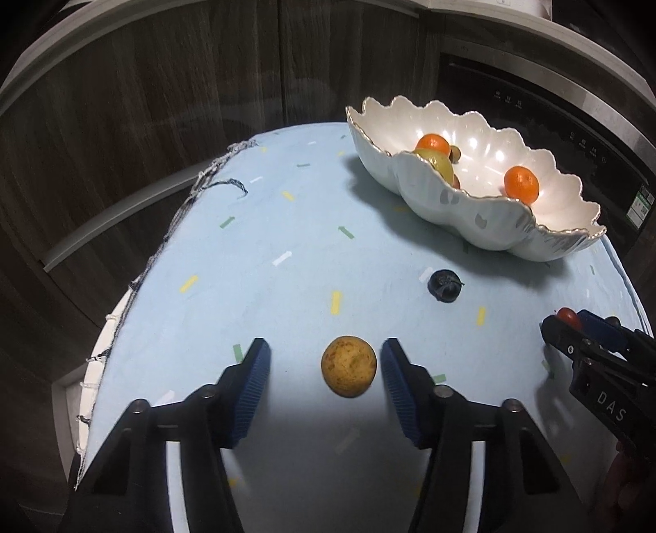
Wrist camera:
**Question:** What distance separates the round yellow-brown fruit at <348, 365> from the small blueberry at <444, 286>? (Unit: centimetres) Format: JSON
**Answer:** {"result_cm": 8.2}

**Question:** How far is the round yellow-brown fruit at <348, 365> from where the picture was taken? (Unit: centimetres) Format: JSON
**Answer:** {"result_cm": 10.3}

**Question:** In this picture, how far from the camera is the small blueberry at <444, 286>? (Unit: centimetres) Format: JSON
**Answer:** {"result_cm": 14.3}

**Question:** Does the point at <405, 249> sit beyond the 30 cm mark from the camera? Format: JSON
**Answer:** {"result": false}

